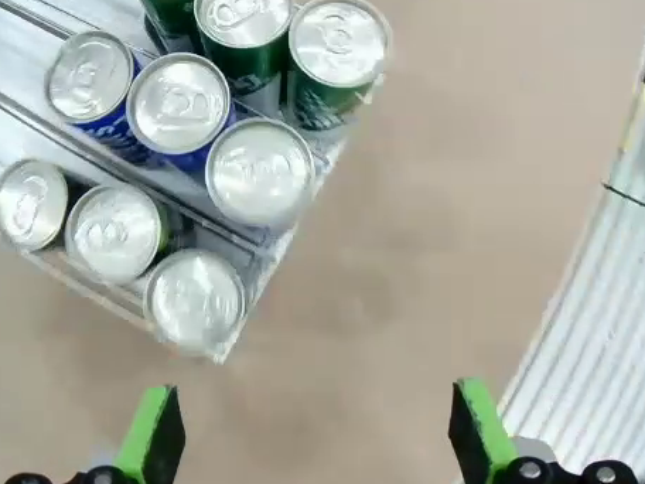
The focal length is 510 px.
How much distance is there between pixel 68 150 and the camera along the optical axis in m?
0.364

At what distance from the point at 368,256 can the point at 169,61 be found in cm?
21.4

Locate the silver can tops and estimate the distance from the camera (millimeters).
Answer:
(170,102), 236 millimeters

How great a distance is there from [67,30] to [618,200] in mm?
621

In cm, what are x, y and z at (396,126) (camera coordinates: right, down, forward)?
(5.9, -9.0, 39.1)

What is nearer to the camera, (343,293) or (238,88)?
(238,88)

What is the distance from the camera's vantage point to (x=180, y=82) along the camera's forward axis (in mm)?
236

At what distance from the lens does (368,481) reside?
385 millimetres

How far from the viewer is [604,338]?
546 mm

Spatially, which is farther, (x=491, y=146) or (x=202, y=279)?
(x=491, y=146)

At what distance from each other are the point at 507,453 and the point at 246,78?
0.774ft

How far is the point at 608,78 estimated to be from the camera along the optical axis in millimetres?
412

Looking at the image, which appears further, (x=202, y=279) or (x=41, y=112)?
(x=41, y=112)

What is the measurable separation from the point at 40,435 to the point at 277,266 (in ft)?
0.819

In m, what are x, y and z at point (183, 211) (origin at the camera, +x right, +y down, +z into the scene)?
(-0.104, -0.023, 0.370)

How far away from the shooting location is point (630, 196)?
1.825ft

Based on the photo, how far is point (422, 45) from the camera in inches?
15.53

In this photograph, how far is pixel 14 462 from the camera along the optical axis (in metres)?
0.358
